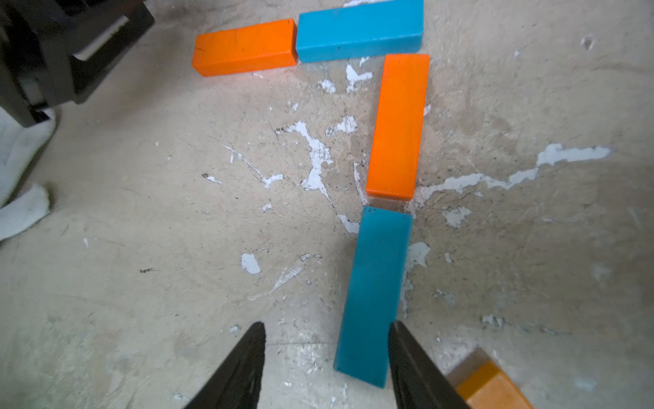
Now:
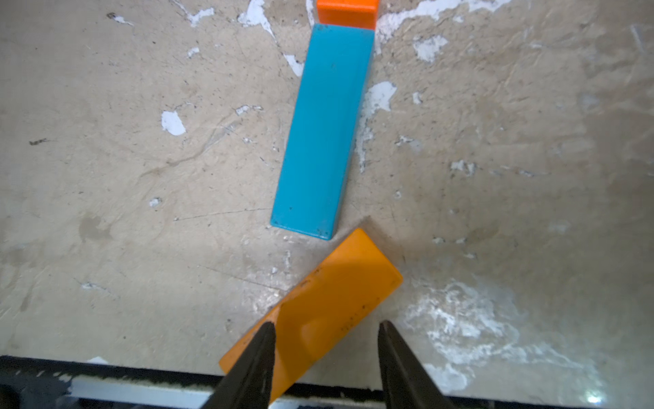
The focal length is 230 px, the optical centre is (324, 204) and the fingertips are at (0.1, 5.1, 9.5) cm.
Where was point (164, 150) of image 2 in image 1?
[243, 285]
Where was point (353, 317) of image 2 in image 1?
out of view
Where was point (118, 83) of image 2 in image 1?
[208, 228]
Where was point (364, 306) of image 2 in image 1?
out of view
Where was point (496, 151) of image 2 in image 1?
[521, 309]
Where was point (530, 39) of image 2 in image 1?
[541, 214]
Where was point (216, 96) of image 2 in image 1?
[284, 244]
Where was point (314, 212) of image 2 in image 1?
[371, 362]
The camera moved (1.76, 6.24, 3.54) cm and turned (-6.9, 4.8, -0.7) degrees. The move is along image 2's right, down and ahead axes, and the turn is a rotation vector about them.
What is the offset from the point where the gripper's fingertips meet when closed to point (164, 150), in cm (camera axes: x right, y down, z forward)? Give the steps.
Same point in image 1: (243, 285)
Lens distortion: small, but non-square pixels can throw off triangulation
Depth: about 13.1 cm
Right of the camera: about -9.1 cm
Down from the camera: about -2.9 cm
From the fingertips = (right, down, depth) - fingertips = (-9.1, -2.9, 13.1) - (0.1, 5.1, 9.5) = (-9.2, -8.0, 3.6) cm
Between the fingers? no
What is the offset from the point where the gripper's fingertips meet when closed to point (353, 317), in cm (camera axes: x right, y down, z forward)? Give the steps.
Same point in image 1: out of view, so can't triangulate
Depth: about 10.3 cm
Right of the camera: about 1.3 cm
Down from the camera: about 4.7 cm
From the fingertips = (right, down, depth) - fingertips = (1.3, 4.7, 10.3) - (0.1, 5.1, 9.5) = (1.2, -0.4, 0.8) cm
Between the fingers? maybe
